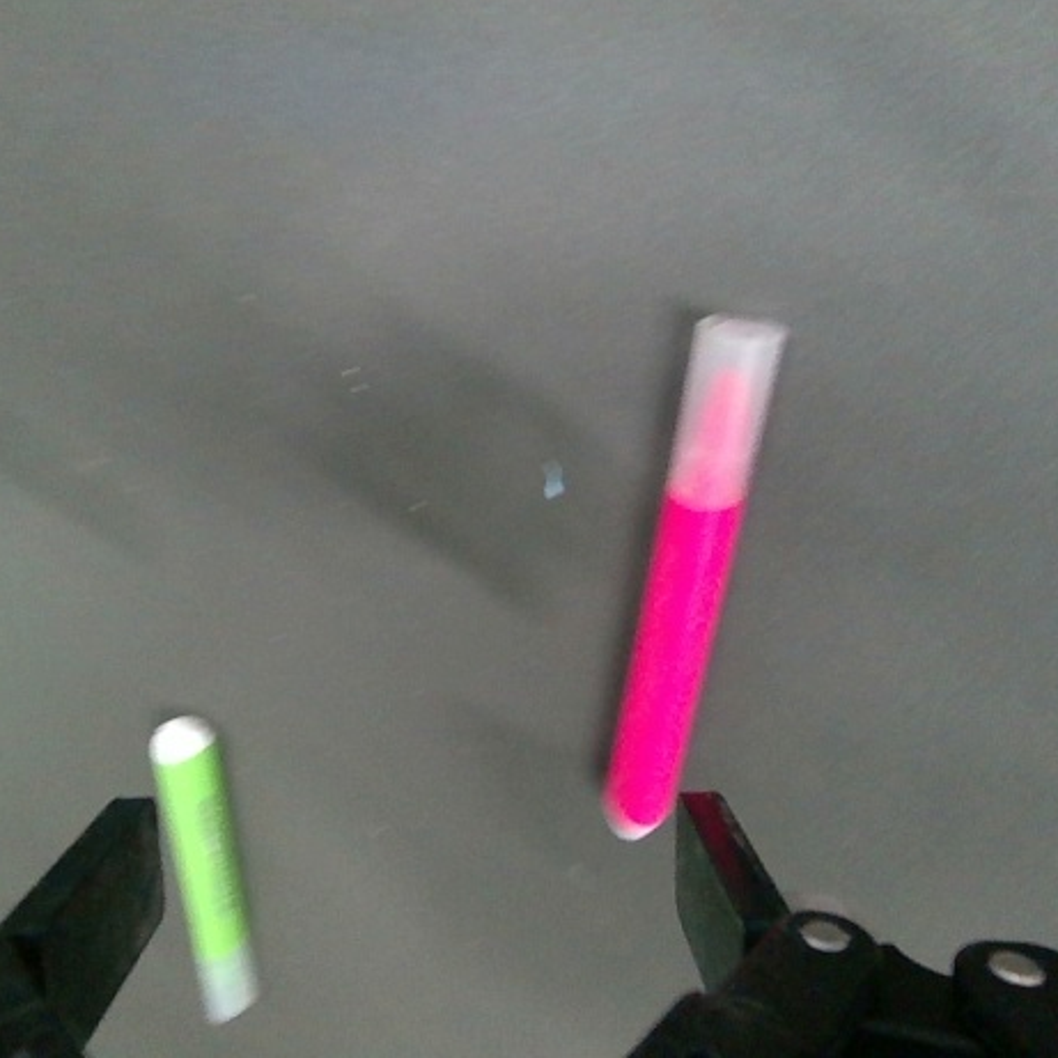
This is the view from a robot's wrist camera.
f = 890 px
the pink marker at column 737, row 352 - width: 0.016 meters
